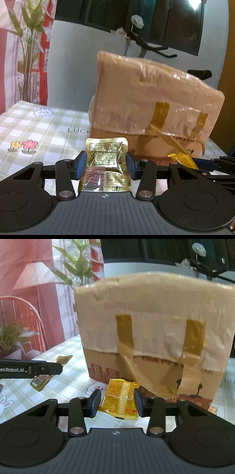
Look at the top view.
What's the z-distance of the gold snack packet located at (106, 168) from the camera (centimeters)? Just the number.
13.3
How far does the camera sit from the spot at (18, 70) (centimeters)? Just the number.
44.1
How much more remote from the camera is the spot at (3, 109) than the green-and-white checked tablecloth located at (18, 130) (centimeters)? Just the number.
8.5
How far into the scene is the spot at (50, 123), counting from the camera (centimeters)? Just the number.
38.1
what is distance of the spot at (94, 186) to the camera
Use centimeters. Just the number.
11.4
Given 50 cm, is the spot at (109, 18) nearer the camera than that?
No
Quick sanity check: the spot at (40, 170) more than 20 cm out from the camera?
No
